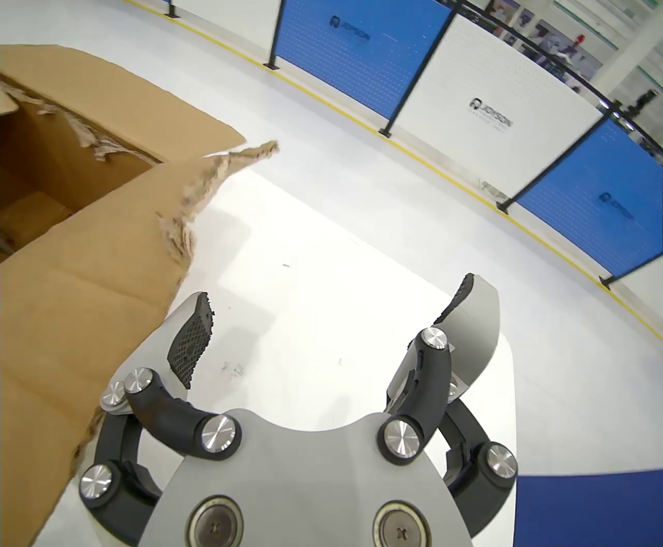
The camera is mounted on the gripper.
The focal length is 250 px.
So how far away from us is the spot at (259, 77) in this picture?
roughly 222 cm
I'm trying to tell which is farther from the camera, the spot at (398, 332) or the spot at (277, 110).
the spot at (277, 110)
Between the white panel at (491, 113) and the spot at (537, 350), which is nearer the lens?
the spot at (537, 350)
Would you say the spot at (476, 176) lies more than 100 cm from where the camera is? Reply YES or NO.
YES
In this picture, how far from the camera is the spot at (321, 129)?
roughly 205 cm
The spot at (403, 150) — depth?
roughly 233 cm
How far is the white panel at (491, 113) to the spot at (403, 150)?
roughly 79 cm
